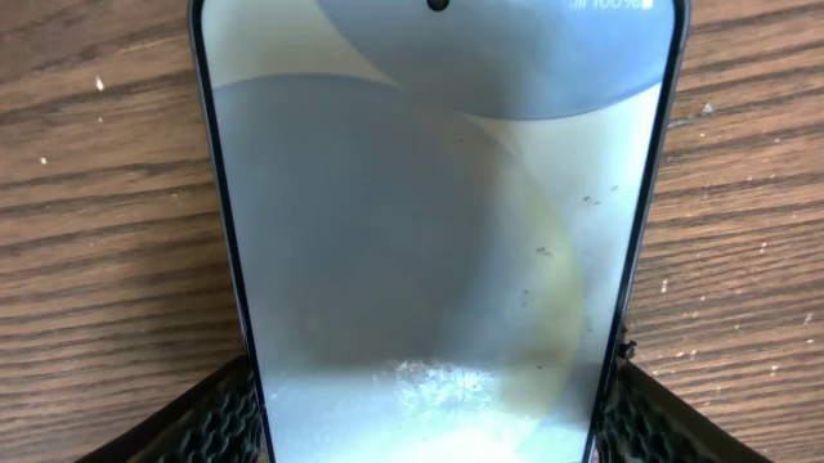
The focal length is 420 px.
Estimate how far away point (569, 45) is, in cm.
6.1
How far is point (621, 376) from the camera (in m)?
0.08
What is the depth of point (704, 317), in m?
0.09
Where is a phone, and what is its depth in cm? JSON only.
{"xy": [435, 127], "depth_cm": 6.6}
